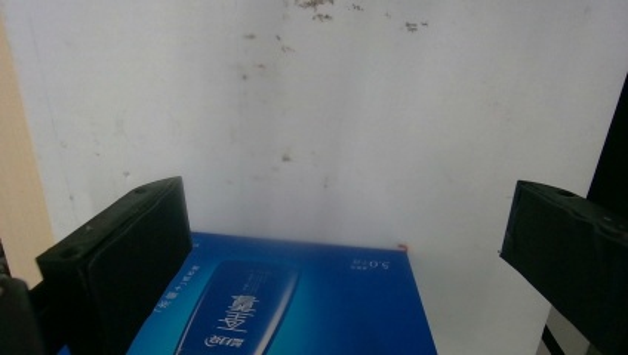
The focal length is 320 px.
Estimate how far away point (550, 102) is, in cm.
24.8
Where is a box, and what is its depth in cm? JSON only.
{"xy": [296, 303], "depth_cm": 21.9}
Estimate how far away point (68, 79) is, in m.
0.279
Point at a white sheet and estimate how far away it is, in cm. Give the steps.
Pixel: (333, 111)
Edge pixels: (42, 177), (590, 177)
Apparent size = 590 - 42 = 548 px
True size ≈ 49.6 cm
Depth = focal length × true size / apparent size = 320 × 49.6 / 548 = 29.0 cm
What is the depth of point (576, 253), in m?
0.070
